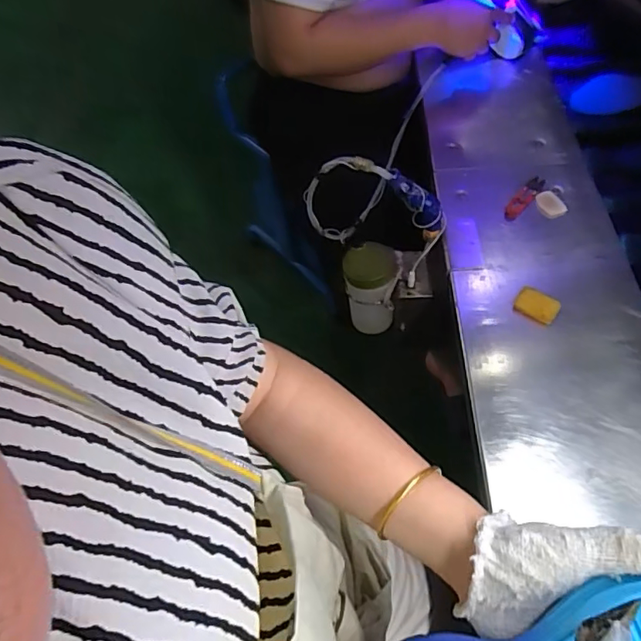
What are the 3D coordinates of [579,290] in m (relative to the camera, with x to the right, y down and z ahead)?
(0.338, -0.039, 0.646)

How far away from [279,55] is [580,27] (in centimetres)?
66.2

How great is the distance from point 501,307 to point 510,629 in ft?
1.319

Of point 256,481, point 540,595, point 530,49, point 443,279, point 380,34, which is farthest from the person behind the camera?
point 530,49

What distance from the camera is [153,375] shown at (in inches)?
8.67

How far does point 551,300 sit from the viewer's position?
0.619 m

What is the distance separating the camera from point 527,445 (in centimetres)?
54.5

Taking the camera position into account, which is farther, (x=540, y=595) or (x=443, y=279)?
(x=443, y=279)

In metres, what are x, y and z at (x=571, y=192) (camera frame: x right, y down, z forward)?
(0.376, -0.191, 0.732)

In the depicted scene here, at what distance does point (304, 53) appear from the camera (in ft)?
2.767

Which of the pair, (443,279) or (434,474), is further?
(443,279)

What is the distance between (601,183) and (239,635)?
86.3cm

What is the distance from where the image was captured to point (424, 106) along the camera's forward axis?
908 millimetres

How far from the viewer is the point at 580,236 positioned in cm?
69.1

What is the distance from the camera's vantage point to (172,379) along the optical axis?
0.223 meters

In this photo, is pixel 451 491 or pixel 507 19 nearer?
pixel 451 491

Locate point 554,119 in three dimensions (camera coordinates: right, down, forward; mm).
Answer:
(388, -334, 808)

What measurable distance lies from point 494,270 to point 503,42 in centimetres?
48.0

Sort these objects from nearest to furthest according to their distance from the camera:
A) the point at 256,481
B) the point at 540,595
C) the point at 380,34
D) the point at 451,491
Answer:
the point at 256,481, the point at 540,595, the point at 451,491, the point at 380,34

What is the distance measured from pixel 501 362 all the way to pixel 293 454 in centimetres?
32.7

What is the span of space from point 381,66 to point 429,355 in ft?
2.450

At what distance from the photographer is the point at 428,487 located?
0.346 meters

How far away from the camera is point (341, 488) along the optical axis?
36.6 centimetres
